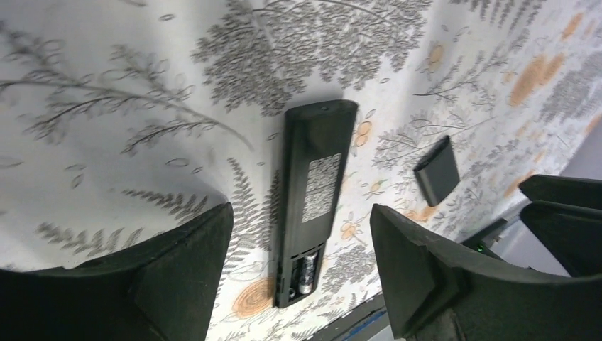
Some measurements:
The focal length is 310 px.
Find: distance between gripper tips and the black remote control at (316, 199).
About 0.017 meters from the black remote control at (316, 199).
